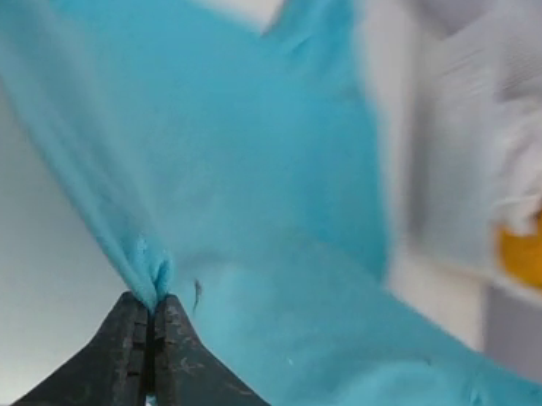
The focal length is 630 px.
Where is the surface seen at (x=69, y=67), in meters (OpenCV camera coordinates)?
(-0.151, -0.101, 0.454)

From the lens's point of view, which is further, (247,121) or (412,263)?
(412,263)

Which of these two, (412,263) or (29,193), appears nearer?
(29,193)

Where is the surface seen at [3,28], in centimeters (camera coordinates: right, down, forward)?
(-18.7, -12.3, 41.8)

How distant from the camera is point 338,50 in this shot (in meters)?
0.700

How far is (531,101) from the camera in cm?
90.5

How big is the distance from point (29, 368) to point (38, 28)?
0.244m

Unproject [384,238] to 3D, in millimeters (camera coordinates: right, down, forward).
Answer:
(120, 40, 724)

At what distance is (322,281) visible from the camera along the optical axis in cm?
62.8

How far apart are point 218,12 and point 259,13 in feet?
0.194

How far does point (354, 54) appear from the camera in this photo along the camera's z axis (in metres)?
0.715

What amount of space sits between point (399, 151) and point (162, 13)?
1.186 feet

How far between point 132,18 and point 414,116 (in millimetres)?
424

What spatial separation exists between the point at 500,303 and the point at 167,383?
93.9 centimetres

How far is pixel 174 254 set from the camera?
0.508 m

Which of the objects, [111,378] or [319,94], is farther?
[319,94]

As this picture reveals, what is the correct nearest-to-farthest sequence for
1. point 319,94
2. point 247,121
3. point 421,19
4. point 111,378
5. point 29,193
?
1. point 111,378
2. point 29,193
3. point 247,121
4. point 319,94
5. point 421,19

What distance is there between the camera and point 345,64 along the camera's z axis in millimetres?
704

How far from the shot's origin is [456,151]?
78.0 centimetres

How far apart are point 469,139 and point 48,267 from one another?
0.527 meters

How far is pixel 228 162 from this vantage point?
0.566 m

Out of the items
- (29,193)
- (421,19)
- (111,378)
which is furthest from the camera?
(421,19)

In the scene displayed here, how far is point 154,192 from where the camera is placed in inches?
19.62
